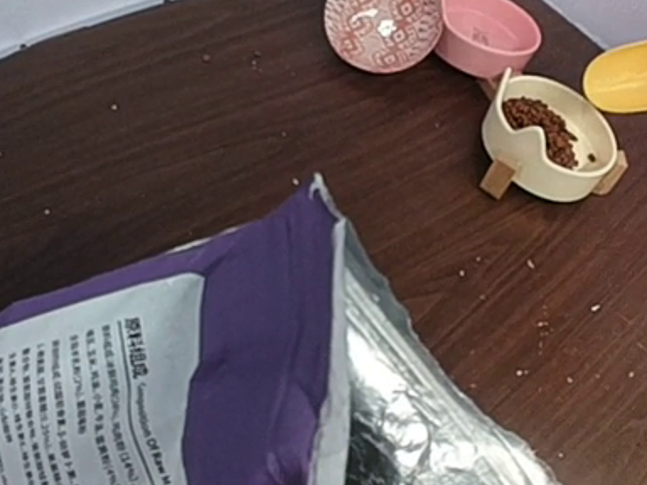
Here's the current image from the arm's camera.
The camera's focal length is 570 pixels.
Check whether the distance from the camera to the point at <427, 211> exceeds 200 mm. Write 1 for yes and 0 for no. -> 1
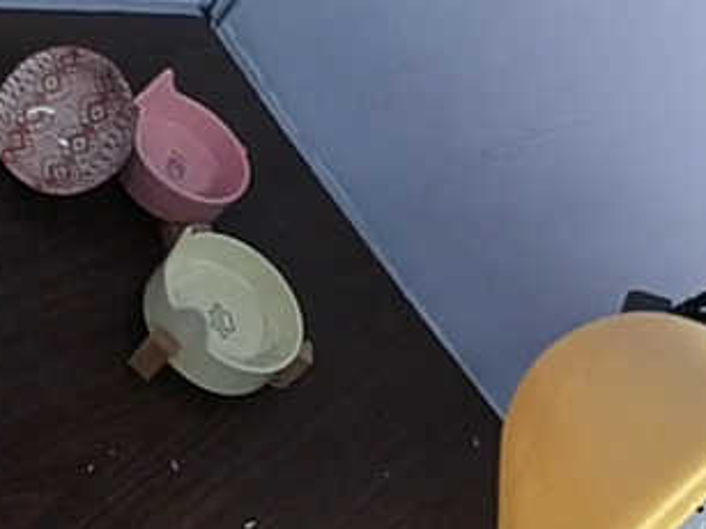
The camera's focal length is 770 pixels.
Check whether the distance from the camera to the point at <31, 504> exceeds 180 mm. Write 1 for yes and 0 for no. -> 1
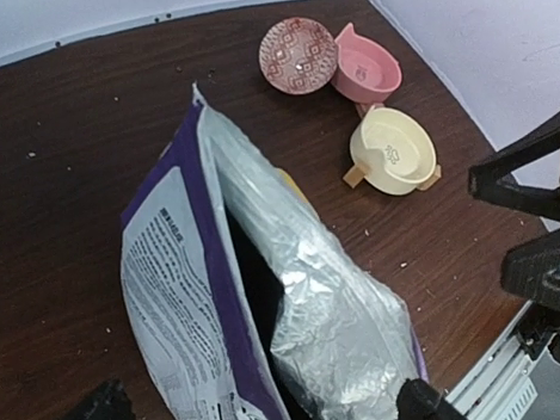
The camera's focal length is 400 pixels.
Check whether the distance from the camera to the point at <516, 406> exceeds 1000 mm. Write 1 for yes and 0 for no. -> 0
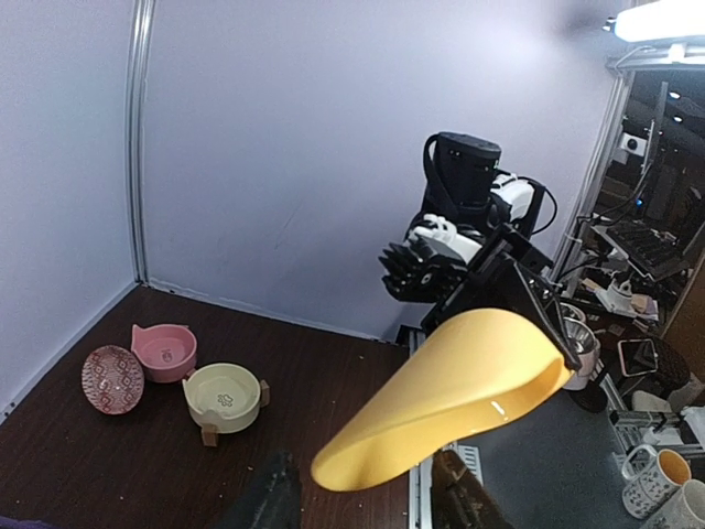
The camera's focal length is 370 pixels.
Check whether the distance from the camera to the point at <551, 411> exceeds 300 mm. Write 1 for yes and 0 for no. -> 1
